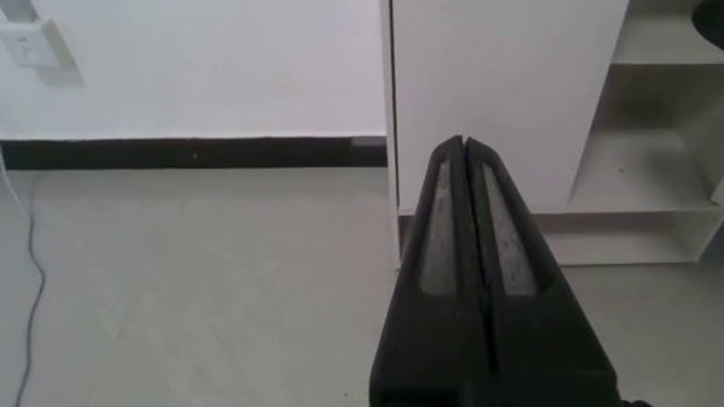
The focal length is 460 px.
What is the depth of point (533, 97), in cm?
56.7
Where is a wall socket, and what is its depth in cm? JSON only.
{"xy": [33, 38], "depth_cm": 74.6}
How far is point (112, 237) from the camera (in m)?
0.826
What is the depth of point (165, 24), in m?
0.767
